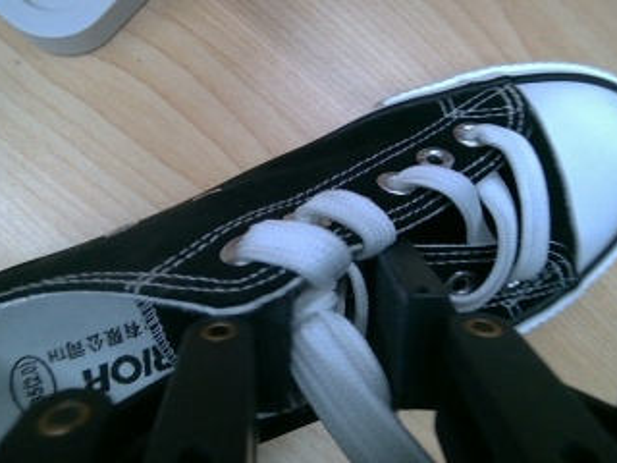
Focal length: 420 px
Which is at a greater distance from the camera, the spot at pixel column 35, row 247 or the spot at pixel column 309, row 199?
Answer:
spot at pixel column 35, row 247
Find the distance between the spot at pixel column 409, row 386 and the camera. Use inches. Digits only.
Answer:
3.1
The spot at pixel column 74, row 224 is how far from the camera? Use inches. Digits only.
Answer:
5.9
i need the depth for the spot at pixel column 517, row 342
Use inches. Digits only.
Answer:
2.6
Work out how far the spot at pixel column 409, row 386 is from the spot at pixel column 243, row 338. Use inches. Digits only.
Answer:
1.3
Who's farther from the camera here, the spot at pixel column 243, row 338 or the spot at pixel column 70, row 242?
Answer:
spot at pixel column 70, row 242
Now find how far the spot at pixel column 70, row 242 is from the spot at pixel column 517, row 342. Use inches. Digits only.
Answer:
5.7
